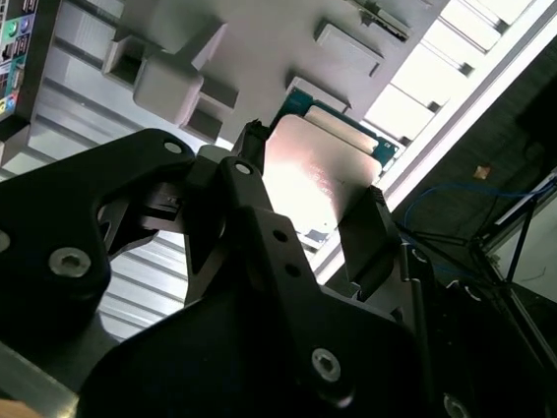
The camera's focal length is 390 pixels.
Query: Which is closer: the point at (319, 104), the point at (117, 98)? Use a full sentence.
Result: In the depth comparison of the point at (319, 104) and the point at (117, 98), the closer one is the point at (319, 104).
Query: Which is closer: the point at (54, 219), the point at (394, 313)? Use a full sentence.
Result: In the depth comparison of the point at (54, 219) and the point at (394, 313), the closer one is the point at (54, 219).
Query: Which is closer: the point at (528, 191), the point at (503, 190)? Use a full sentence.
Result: In the depth comparison of the point at (528, 191) and the point at (503, 190), the closer one is the point at (528, 191).
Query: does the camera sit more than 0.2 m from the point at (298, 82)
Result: Yes.
